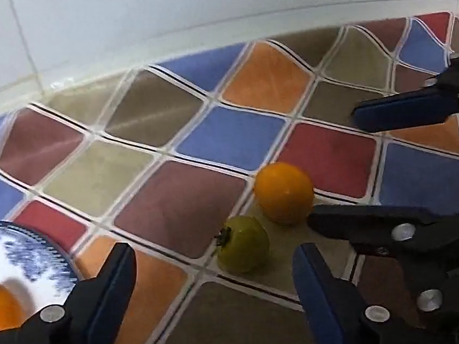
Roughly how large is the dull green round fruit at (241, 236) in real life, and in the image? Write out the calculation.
Real size ≈ 3.0 cm
Endpoints: (240, 215), (245, 272)
Size in the image = sqrt((245 - 240)^2 + (272 - 215)^2) = 57 px
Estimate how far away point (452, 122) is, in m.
0.248
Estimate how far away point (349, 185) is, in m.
0.211
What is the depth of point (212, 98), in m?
0.298
